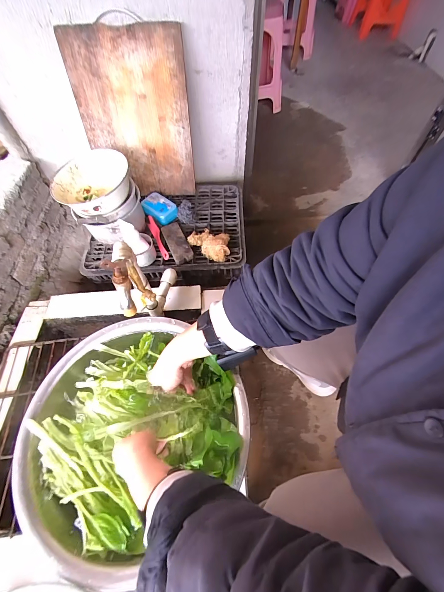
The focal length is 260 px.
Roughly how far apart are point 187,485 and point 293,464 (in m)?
0.55

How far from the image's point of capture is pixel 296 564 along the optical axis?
180 millimetres

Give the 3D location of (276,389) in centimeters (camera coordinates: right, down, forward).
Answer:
(17.6, 29.9, 82.5)

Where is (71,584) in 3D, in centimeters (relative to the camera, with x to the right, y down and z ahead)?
(-19.7, 37.9, 33.9)

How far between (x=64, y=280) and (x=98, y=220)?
0.43 meters

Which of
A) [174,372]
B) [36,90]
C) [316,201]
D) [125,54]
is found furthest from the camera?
[316,201]

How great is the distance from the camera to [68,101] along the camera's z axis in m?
0.72

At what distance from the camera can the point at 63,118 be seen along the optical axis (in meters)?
0.77

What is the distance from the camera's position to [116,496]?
402 millimetres

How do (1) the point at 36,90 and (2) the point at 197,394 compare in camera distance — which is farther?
(1) the point at 36,90

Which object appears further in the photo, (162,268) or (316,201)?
(316,201)

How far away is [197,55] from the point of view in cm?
71.2

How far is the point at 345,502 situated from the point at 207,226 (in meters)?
0.72

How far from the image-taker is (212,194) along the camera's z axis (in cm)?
91.1

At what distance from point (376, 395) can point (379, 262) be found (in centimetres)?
10.8

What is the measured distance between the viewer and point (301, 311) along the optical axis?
1.028 ft

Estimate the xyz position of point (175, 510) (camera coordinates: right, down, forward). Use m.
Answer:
(-0.043, 0.201, 0.243)

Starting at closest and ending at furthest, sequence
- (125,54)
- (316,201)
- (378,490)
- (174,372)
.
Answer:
(378,490) → (174,372) → (125,54) → (316,201)

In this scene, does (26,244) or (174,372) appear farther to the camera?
(26,244)

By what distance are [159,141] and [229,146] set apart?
27.0cm

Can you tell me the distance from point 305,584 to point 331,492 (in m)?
0.18

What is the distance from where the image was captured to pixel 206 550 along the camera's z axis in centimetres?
20.0

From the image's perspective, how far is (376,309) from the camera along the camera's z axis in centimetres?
23.8
